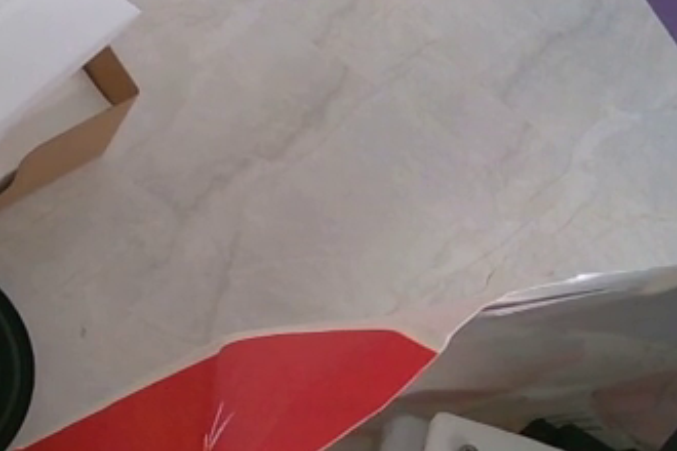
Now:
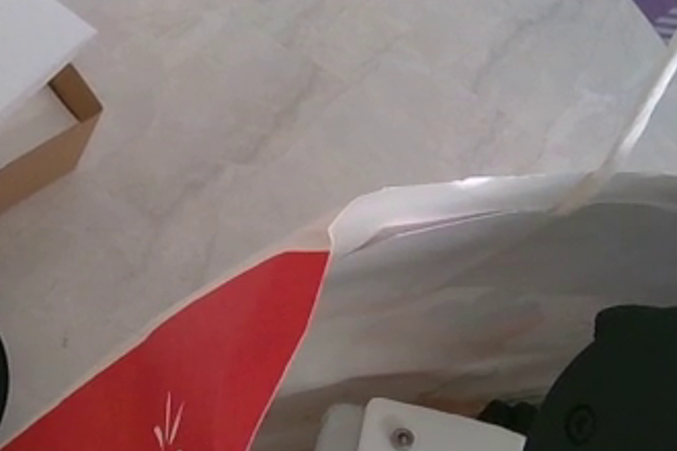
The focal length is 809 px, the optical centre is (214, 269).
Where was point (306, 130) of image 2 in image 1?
[335, 130]
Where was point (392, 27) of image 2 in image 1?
[424, 32]
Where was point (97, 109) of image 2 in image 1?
[132, 93]
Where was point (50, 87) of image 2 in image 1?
[85, 69]
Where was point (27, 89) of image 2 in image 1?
[66, 69]
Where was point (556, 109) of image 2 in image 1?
[583, 125]
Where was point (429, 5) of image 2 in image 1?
[461, 12]
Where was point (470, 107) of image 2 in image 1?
[498, 118]
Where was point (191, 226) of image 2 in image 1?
[217, 221]
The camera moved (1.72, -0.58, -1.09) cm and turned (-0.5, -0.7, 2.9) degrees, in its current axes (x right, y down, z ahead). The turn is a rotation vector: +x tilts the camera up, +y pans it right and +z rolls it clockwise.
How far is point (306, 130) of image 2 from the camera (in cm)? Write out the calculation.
In image 1: (335, 130)
Lens distortion: small
With the camera's turn undone = (335, 130) rotated by (0.5, 0.7, -2.9) degrees = (338, 116)
Parallax in x = 338 - 306 = 32 px
Pixels from centre = 338 - 214 = 124 px
Depth = (focal length × move right - pixels from centre × move ahead) / parallax = (809 × 1.72 - 124 × (-1.09)) / 32 = (1391.48 - (-135.16)) / 32 = 1526.64 / 32 = 47.7 cm
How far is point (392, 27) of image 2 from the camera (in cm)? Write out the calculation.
In image 1: (424, 32)
Lens distortion: small
With the camera's turn undone = (424, 32) rotated by (0.5, 0.7, -2.9) degrees = (423, 13)
Parallax in x = 423 - 392 = 31 px
Pixels from centre = 423 - 214 = 209 px
Depth = (focal length × move right - pixels from centre × move ahead) / parallax = (809 × 1.72 - 209 × (-1.09)) / 31 = (1391.48 - (-227.81)) / 31 = 1619.29 / 31 = 52.2 cm
